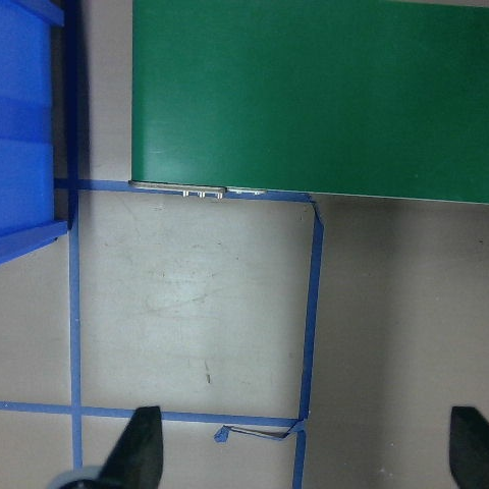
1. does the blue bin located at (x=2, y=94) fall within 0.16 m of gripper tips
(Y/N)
N.
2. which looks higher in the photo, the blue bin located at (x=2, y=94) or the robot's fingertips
The blue bin located at (x=2, y=94).
